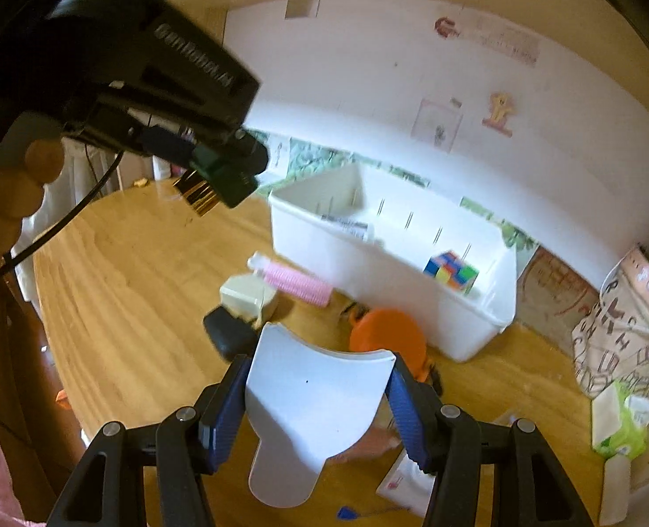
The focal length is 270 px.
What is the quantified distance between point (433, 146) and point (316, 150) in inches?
9.01

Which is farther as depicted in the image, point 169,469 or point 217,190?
point 217,190

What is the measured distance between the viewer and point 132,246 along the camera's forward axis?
13.28 inches

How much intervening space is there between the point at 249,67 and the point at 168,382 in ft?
2.091

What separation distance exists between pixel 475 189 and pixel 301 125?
35.0 centimetres

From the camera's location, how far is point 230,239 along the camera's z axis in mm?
380

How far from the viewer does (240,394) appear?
8.7 centimetres

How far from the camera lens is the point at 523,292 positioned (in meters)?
0.386

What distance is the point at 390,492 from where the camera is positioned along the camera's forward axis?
140mm

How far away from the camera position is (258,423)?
0.087m

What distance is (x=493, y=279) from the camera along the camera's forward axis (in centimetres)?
36.2

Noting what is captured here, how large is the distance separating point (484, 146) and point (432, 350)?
1.023 ft

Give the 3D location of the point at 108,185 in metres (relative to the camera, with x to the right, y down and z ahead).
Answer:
(-0.513, -0.203, 0.480)

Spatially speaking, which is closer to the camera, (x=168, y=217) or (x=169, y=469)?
(x=169, y=469)

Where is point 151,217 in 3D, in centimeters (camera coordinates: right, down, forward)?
(-30.2, -8.8, 40.4)

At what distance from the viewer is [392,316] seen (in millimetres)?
245

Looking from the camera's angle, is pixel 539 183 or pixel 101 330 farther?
pixel 539 183

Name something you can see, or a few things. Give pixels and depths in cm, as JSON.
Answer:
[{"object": "white scoop", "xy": [315, 400], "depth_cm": 9.1}]
